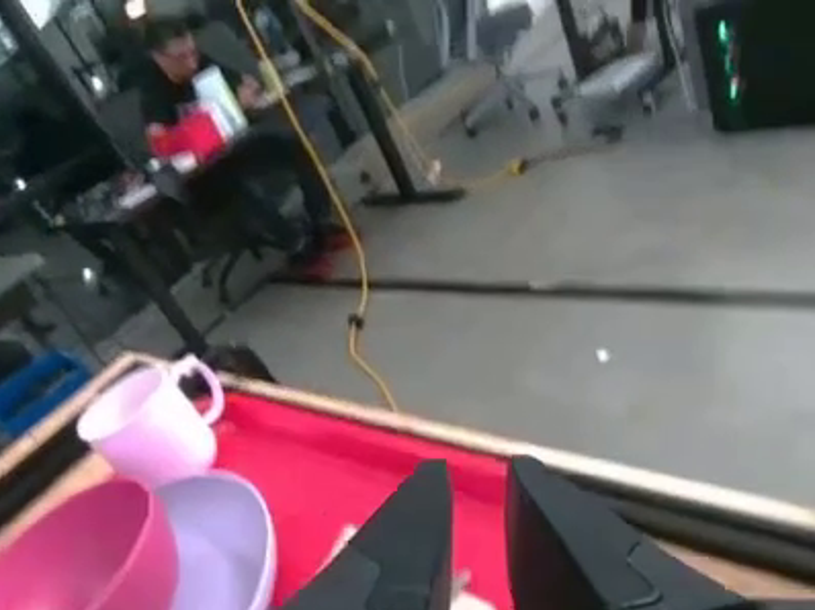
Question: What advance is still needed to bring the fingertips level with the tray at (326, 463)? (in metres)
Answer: 0.371 m forward.

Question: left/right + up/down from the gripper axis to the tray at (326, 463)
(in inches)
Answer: Move 3.0 in to the left and 7.8 in down.

